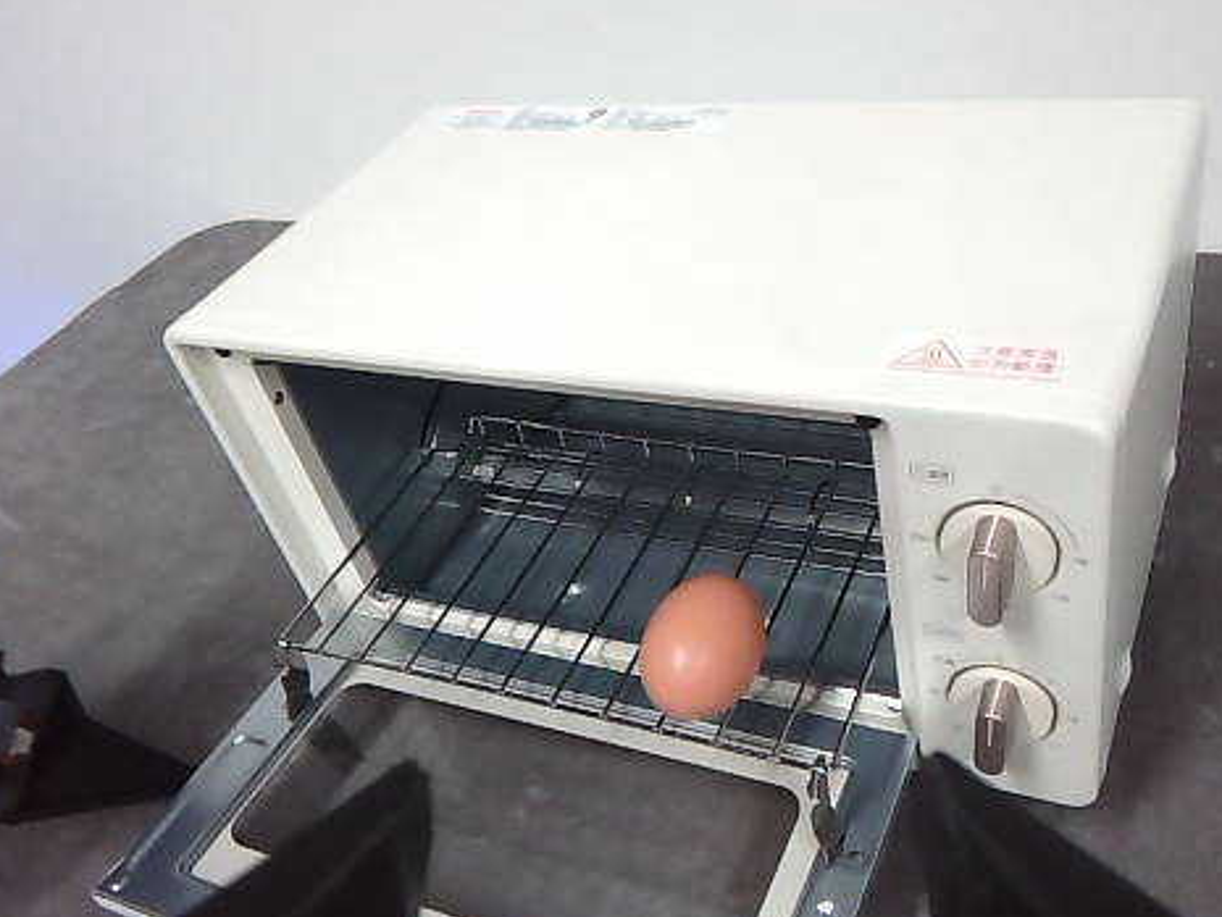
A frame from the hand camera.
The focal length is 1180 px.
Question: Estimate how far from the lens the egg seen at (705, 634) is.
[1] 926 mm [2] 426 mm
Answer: [2]

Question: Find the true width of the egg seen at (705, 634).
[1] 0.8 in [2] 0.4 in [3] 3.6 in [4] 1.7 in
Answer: [4]

